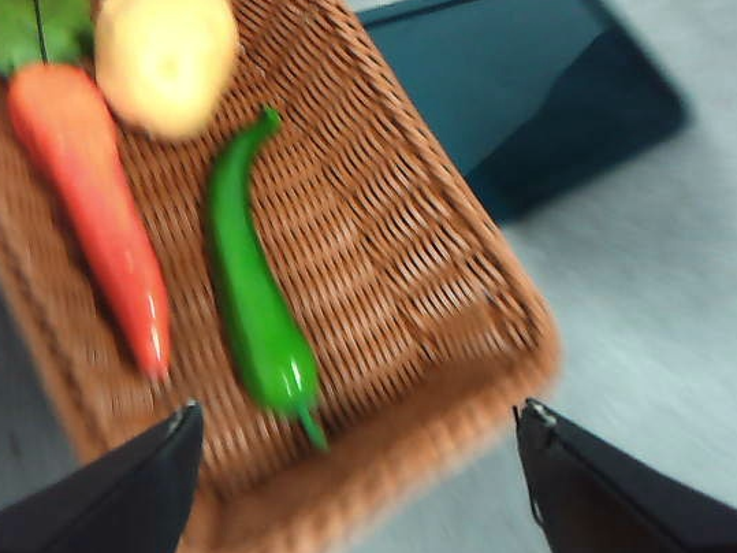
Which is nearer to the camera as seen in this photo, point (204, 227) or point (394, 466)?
point (394, 466)

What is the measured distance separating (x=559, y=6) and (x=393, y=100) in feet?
0.78

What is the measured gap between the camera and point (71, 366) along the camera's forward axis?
0.21m

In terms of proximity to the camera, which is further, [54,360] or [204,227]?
[204,227]

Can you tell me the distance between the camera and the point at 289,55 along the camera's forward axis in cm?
34.3

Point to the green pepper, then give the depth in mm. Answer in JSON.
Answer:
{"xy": [255, 289], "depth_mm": 270}

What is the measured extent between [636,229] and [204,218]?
27.2cm

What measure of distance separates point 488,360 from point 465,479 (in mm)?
64

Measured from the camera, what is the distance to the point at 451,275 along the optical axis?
0.30 metres

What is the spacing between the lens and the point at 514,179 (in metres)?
0.39

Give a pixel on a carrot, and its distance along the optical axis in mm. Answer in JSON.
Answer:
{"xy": [95, 200], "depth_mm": 263}

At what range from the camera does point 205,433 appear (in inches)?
10.51

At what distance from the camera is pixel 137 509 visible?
98mm

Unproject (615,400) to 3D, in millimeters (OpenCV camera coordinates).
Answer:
(138, 69, 347)

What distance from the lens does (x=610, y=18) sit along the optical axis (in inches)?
19.00

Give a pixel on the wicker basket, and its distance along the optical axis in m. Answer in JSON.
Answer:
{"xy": [449, 323], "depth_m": 0.305}

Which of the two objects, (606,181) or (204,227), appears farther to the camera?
(606,181)

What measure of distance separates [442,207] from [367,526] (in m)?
0.15

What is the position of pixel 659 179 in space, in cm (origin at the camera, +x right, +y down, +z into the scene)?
(19.8, -6.5, 42.9)

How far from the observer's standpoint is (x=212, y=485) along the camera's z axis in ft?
0.85
